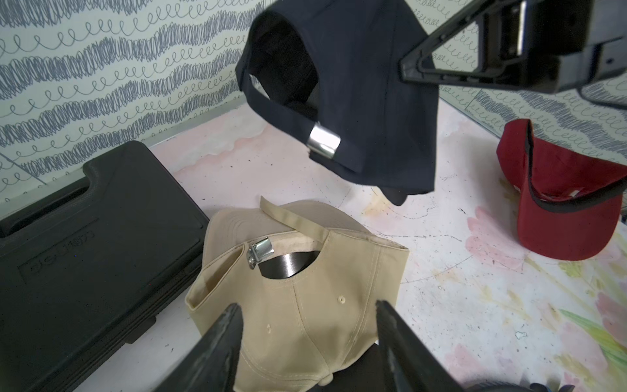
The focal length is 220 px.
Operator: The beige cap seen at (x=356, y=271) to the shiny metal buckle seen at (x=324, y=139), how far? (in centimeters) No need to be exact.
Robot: About 16 centimeters, straight-line.
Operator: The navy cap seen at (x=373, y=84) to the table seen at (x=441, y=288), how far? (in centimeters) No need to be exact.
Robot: About 29 centimeters, straight-line.
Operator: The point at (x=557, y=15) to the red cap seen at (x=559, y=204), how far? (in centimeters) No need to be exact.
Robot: About 39 centimeters, straight-line.
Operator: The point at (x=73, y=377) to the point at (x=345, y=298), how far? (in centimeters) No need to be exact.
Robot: About 27 centimeters, straight-line.
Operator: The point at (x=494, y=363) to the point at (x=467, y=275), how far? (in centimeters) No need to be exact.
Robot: About 10 centimeters, straight-line.
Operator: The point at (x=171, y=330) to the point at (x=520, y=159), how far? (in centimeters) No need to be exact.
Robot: About 57 centimeters, straight-line.
